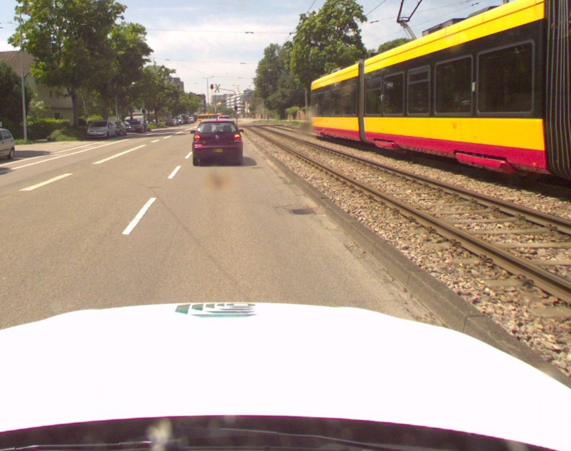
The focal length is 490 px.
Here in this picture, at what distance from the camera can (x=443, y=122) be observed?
12.1m

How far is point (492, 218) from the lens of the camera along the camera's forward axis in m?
7.58

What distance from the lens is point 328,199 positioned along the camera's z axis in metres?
8.49

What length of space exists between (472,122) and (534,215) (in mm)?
3837

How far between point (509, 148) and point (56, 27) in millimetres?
42390

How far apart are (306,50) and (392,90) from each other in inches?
1930

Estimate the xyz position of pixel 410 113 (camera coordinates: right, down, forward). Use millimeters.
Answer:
(3335, -3052, 13865)

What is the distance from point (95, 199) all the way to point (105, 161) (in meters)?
8.71

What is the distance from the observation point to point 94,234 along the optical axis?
6376mm

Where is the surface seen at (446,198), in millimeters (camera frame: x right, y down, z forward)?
(2744, -537, 9322)

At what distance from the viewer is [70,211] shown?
25.7 ft

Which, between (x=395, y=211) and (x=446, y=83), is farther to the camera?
(x=446, y=83)

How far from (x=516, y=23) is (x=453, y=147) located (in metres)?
3.41

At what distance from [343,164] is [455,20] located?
203 inches

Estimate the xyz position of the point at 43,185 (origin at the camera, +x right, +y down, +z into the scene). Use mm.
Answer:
(-5750, -864, 11028)

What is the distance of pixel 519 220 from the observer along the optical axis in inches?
297

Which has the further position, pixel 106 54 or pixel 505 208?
pixel 106 54

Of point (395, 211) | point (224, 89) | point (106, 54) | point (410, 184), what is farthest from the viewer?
point (224, 89)

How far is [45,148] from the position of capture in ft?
96.5

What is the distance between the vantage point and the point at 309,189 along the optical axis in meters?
9.66

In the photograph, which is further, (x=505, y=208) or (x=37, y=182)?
(x=37, y=182)

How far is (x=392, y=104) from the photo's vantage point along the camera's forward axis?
15.7m

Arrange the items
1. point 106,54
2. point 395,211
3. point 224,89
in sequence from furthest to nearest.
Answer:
1. point 224,89
2. point 106,54
3. point 395,211
